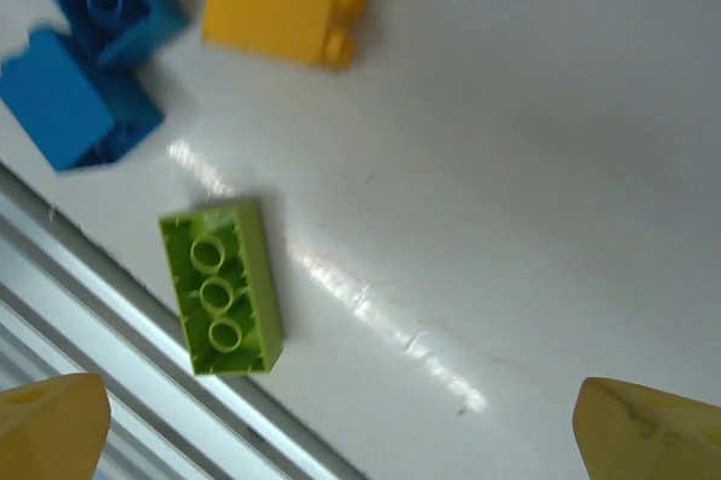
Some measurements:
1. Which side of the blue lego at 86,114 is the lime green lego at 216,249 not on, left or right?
Left
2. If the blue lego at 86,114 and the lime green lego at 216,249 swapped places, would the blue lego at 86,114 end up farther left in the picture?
No
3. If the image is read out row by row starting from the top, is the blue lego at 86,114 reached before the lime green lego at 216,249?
Yes
